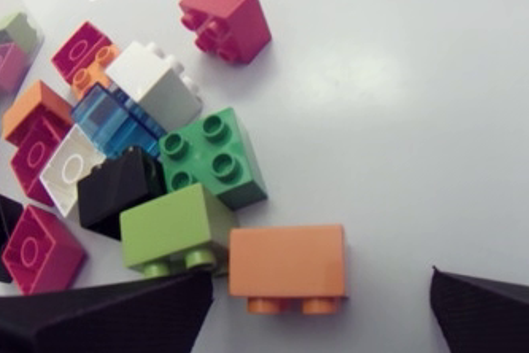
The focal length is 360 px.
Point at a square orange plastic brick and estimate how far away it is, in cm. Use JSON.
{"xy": [288, 259], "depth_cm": 9.3}
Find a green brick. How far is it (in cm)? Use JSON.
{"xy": [205, 151], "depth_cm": 12.3}
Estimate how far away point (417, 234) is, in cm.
12.2
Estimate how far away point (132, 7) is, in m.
0.19
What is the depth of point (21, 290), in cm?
10.9
